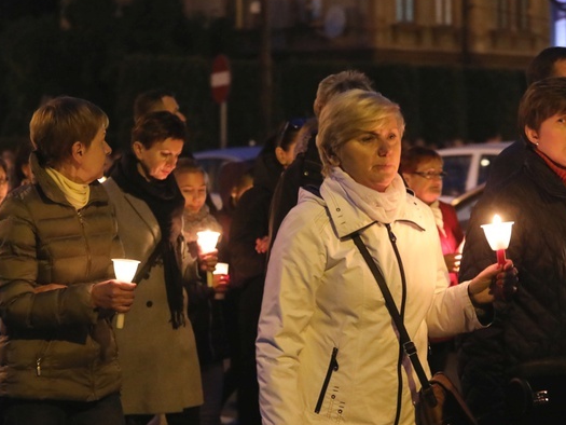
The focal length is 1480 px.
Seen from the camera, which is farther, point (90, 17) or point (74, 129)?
point (90, 17)

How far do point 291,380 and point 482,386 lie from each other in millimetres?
945

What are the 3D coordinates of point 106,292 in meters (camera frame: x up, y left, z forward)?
(-0.29, 0.64, 5.38)

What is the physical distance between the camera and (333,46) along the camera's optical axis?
45.4 meters

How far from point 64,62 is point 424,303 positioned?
125ft

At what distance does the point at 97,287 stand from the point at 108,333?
483 mm

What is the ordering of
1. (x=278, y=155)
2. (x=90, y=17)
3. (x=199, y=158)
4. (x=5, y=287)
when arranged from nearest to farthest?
1. (x=5, y=287)
2. (x=278, y=155)
3. (x=199, y=158)
4. (x=90, y=17)

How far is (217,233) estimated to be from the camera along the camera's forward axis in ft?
22.2

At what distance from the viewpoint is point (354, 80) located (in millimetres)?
6267

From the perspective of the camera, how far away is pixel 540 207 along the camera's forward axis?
5.37 metres

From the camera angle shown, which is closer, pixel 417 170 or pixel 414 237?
pixel 414 237

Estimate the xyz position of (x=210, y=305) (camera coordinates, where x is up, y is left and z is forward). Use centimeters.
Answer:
(-48, 37, 768)

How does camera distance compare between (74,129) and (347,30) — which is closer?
(74,129)

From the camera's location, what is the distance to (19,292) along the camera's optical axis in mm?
5628

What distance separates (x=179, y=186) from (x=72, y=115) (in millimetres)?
2177

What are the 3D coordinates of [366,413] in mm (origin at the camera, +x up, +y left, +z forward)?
(-645, -266, 4744)

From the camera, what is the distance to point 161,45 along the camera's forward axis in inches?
1625

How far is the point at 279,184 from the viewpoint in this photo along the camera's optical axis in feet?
20.9

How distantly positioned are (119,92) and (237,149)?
19.3m

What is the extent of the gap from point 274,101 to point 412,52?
8.44 meters

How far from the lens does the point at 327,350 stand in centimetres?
479

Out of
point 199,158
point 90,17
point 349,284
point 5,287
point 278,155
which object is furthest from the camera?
point 90,17

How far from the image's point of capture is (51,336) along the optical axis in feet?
18.8
